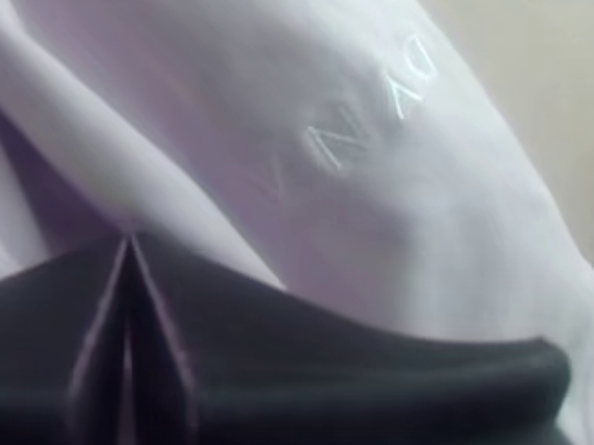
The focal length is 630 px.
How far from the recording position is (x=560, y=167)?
194 millimetres

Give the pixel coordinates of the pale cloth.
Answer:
(352,196)

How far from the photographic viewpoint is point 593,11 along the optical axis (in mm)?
202

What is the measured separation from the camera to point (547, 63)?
0.192m

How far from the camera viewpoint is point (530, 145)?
0.189 metres

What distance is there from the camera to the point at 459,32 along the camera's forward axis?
7.04 inches
